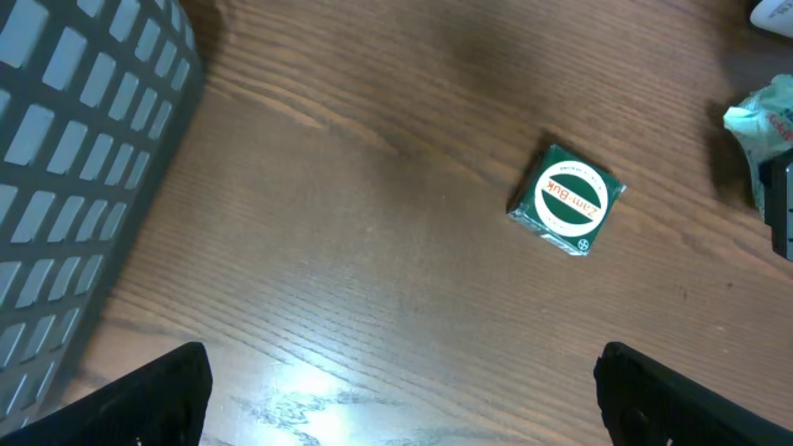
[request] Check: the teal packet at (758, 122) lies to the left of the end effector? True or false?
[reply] False.
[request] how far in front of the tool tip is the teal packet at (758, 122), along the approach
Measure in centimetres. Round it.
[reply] The teal packet at (758, 122): 22cm.
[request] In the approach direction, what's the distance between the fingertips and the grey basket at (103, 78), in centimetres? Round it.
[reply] 14cm forward.
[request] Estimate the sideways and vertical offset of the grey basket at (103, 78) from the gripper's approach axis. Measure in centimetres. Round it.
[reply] Go 15cm left and 5cm up.
